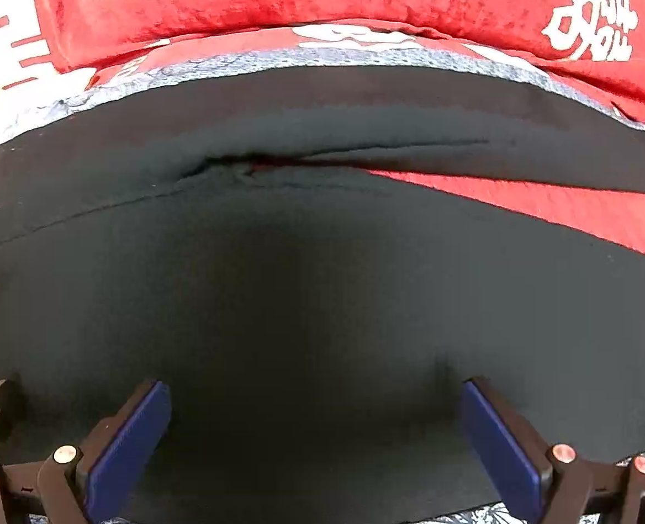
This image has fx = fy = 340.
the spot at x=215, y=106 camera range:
0.190 m
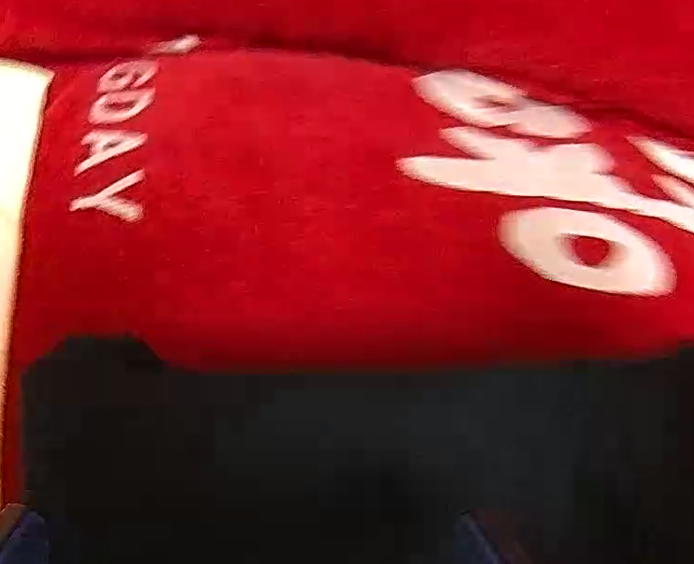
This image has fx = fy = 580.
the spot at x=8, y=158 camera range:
0.258 m
